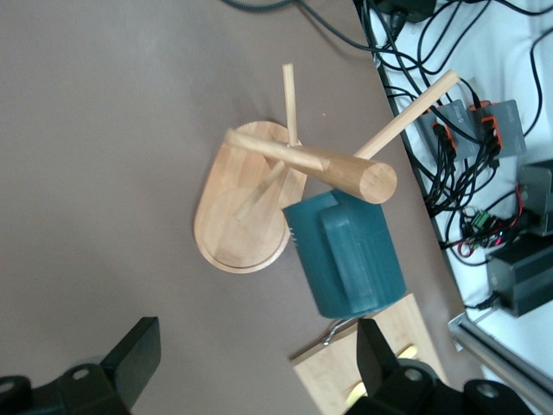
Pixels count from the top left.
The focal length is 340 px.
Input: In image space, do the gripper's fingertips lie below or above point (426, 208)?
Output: Below
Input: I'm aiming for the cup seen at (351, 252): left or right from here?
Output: Right
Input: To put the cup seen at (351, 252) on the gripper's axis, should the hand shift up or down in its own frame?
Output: Up
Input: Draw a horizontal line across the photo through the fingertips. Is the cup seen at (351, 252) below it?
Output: No
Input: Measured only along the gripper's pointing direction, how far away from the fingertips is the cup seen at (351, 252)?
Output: 2.9 inches
